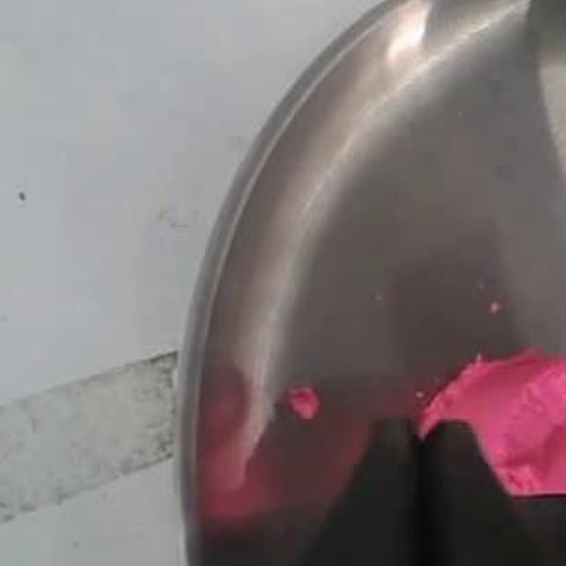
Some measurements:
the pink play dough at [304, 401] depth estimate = 19.6 cm.
